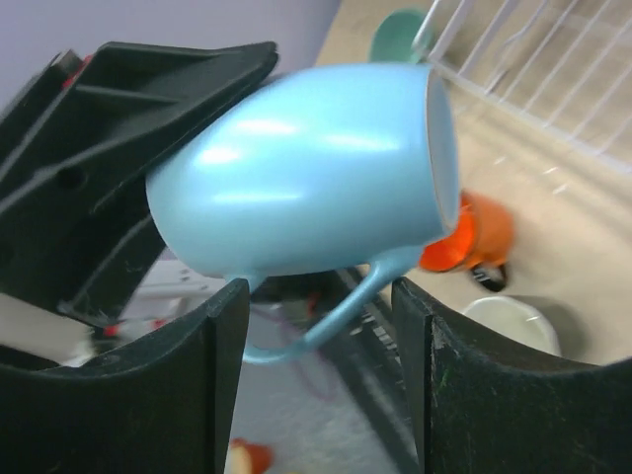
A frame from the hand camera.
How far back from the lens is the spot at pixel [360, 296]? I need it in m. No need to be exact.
About 0.14 metres.
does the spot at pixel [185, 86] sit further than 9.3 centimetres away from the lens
Yes.
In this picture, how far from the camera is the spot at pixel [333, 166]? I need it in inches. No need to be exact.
About 5 inches.
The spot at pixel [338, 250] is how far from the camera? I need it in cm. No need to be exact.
About 13 centimetres.
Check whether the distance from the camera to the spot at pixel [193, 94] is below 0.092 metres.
No.
